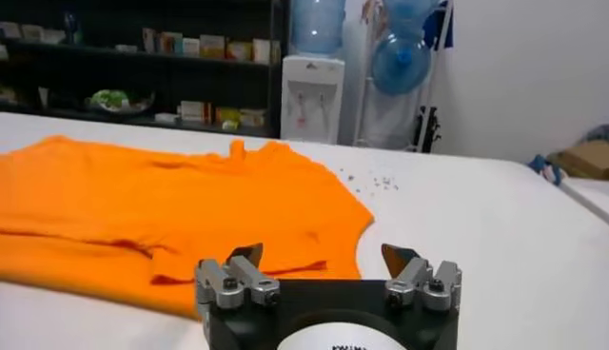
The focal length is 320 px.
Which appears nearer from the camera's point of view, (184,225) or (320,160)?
(184,225)

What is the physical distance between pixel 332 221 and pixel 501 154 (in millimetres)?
1894

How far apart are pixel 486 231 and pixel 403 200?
10.7 centimetres

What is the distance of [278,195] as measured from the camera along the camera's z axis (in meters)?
0.420

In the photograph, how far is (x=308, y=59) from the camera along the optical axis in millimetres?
1454

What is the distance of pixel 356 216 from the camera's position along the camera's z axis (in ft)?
1.253

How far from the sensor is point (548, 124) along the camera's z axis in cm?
177.7

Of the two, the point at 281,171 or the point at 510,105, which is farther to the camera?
the point at 510,105

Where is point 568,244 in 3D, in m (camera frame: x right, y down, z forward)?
(0.300, 0.076, 0.360)

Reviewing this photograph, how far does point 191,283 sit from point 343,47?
5.604 feet

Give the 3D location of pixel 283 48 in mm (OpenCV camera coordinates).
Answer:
(-139, -723, 1756)

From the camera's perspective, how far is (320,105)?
1.547 metres

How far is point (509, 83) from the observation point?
1.721m

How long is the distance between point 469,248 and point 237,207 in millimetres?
269

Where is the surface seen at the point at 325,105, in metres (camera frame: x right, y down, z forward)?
(0.088, -0.359, 1.542)

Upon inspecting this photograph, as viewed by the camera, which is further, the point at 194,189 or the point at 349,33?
the point at 349,33

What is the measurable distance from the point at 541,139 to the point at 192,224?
2.106 metres

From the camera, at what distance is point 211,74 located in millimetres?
1898

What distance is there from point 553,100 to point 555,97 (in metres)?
0.016

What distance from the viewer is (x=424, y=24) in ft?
4.739

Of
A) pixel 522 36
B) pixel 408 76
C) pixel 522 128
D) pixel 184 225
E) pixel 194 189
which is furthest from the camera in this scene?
pixel 522 128

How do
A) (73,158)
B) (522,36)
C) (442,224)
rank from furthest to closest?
(522,36) > (73,158) > (442,224)

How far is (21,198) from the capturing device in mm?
371
